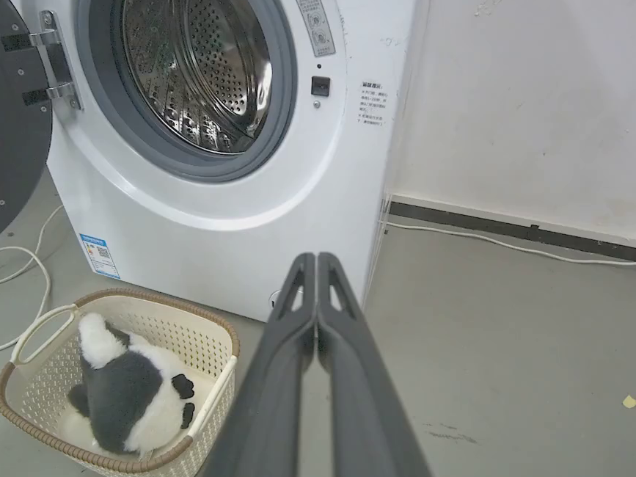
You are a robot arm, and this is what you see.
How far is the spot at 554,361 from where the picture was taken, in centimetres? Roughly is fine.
70
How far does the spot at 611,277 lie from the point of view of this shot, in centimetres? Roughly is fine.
90
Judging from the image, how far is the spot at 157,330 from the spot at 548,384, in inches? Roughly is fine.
28
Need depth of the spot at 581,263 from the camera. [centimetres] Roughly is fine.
95
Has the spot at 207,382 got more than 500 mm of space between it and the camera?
Yes
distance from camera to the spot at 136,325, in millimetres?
613
